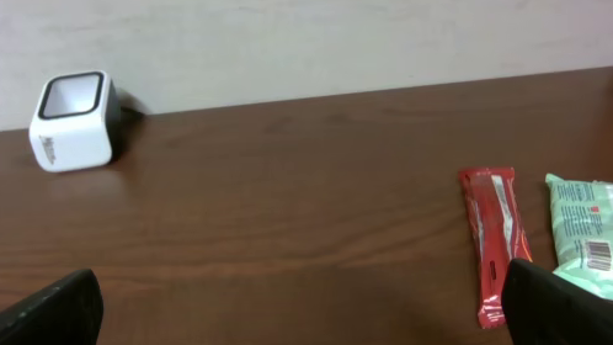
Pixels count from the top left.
How much further from the camera does the scanner at pixel 73,121 appear to be than the red bar at pixel 490,237? Tell me briefly. Answer: Something like 5 inches.
How much further from the camera does the surface at 177,26 appear to be than the surface at 68,261? Tell me briefly. Answer: Something like 8 inches.
How much further from the camera does the surface at 364,232 appear to be than the surface at 394,329? Tell me briefly. Answer: Something like 3 inches.
How much further from the camera does the surface at 505,67 appear to be than the surface at 121,298? Tell me briefly. Answer: Something like 13 inches.
Please tell me the depth of the surface at 475,133 as seen from the camera. Tell me briefly. Answer: 20 inches from the camera.
